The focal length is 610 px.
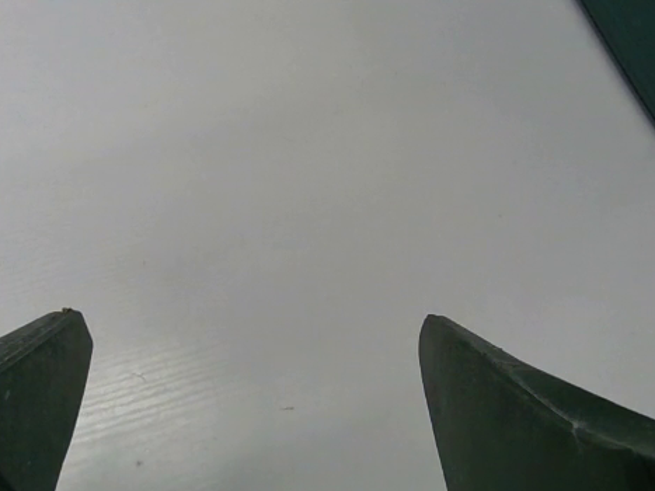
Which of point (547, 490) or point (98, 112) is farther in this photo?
point (98, 112)

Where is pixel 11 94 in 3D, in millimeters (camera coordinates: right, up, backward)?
(-201, 96, -371)

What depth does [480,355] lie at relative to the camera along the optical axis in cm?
11.2

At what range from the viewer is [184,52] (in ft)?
1.38

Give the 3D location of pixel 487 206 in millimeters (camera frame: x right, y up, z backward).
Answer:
(114, 28, -454)

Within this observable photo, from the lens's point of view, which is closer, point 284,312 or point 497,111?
point 284,312

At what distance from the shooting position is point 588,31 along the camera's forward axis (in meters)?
0.55

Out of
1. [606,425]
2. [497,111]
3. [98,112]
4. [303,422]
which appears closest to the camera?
[606,425]

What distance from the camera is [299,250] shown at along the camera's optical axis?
0.40 m

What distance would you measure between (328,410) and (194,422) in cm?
8.1

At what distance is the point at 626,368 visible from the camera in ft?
1.46

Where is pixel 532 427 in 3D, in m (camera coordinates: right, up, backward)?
(0.029, -0.026, -0.088)

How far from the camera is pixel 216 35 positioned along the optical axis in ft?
1.42

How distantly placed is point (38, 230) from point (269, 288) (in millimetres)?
145

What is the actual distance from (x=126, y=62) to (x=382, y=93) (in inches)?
7.27

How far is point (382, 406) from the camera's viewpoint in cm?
38.0

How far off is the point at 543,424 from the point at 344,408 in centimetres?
29.7

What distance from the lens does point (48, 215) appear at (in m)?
0.35

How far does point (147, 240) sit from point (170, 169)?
0.05 metres

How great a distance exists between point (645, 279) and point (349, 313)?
23.9cm

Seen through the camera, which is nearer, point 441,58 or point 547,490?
point 547,490

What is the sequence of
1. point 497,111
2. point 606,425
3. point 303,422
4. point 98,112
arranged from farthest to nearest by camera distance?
point 497,111, point 98,112, point 303,422, point 606,425

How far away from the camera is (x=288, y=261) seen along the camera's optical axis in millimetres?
392
